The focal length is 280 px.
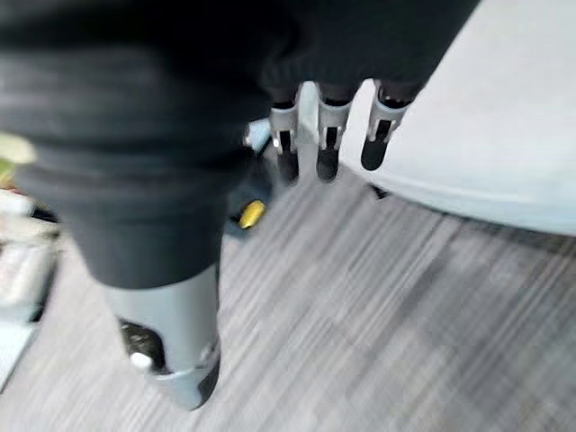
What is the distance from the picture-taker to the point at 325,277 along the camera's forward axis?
82.8cm

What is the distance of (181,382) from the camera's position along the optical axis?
0.240ft

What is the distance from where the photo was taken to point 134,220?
0.050 metres

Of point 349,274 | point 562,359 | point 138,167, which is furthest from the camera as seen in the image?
point 349,274

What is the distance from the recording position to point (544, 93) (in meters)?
0.283

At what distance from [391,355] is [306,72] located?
696 mm

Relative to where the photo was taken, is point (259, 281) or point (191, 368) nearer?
point (191, 368)

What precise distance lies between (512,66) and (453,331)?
483 millimetres

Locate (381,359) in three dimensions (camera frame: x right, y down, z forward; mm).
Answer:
(240, 298, 642)

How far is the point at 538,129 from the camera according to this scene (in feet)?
0.944

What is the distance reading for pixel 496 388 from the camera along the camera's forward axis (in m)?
0.504

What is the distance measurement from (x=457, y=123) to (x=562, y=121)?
9.5cm

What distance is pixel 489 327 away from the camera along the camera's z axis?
1.788 ft

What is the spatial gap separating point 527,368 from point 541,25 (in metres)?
0.525

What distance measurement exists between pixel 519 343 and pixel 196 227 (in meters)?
0.675

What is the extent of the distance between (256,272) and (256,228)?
198 millimetres

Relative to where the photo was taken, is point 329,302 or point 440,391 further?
point 329,302

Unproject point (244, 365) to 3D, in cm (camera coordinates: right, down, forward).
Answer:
(-9.7, 43.4, 89.2)

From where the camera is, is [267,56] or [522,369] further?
[522,369]

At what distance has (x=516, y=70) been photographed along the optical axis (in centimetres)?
31.0

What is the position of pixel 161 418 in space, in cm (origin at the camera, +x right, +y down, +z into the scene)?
(-42.1, 70.7, 104.6)

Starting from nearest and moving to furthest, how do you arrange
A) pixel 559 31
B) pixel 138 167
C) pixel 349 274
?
pixel 138 167 < pixel 559 31 < pixel 349 274

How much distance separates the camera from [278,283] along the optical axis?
93.7 centimetres
